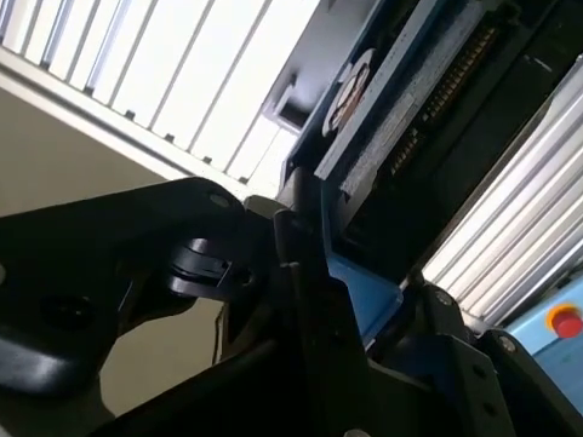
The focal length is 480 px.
At which pixel can you see the red button, and how far away, in cm? Answer in JSON.

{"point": [565, 325], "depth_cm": 46.8}

What is the distance between the camera and the surface at (104,218)? In cm, please. Answer in JSON.

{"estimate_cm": 9.0}

